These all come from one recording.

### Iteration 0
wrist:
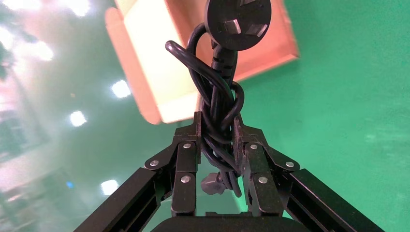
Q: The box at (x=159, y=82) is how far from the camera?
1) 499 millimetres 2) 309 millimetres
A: 1) 499 millimetres
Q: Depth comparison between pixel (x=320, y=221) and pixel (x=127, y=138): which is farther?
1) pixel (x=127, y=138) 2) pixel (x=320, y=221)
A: 1) pixel (x=127, y=138)
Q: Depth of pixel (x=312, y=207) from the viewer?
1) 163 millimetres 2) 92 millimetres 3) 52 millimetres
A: 2) 92 millimetres

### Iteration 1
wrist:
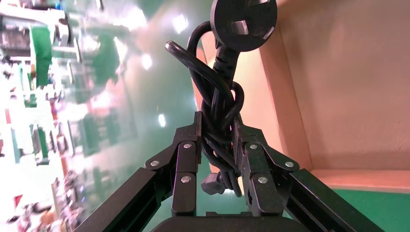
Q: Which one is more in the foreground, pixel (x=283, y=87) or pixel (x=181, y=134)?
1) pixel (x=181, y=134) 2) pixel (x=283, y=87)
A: 1) pixel (x=181, y=134)
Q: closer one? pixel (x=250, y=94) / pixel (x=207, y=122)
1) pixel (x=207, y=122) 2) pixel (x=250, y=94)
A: 1) pixel (x=207, y=122)

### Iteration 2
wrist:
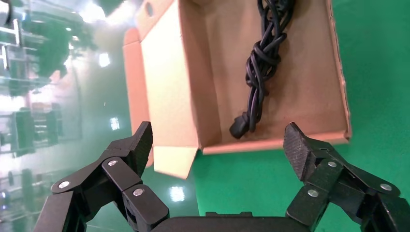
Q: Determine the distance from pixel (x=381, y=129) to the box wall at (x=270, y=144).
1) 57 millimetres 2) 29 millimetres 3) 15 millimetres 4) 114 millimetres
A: 4) 114 millimetres
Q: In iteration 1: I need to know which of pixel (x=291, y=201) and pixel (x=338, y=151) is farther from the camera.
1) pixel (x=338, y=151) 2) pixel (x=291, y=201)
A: 1) pixel (x=338, y=151)
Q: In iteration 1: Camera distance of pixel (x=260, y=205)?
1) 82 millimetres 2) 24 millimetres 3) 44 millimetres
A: 1) 82 millimetres
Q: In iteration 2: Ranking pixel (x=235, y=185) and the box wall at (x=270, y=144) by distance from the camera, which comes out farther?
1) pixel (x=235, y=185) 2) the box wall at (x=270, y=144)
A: 1) pixel (x=235, y=185)
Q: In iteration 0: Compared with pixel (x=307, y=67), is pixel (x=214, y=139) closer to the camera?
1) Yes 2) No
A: 1) Yes
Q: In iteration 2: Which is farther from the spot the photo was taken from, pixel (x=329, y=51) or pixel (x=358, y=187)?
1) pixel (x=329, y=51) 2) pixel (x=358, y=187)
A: 1) pixel (x=329, y=51)
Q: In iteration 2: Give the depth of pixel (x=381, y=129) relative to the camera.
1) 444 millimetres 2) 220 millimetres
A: 2) 220 millimetres
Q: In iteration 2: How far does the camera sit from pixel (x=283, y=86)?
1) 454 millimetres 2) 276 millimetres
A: 2) 276 millimetres
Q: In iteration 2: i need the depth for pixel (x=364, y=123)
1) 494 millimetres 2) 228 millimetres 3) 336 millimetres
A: 2) 228 millimetres
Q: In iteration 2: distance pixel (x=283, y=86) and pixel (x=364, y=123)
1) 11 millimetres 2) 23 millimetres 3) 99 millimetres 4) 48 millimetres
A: 3) 99 millimetres
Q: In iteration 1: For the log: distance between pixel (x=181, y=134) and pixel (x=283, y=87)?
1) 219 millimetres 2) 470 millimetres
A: 1) 219 millimetres
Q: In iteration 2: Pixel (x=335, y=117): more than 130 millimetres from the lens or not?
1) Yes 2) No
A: 1) Yes
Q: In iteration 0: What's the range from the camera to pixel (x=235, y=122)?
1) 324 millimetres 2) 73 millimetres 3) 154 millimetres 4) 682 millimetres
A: 3) 154 millimetres
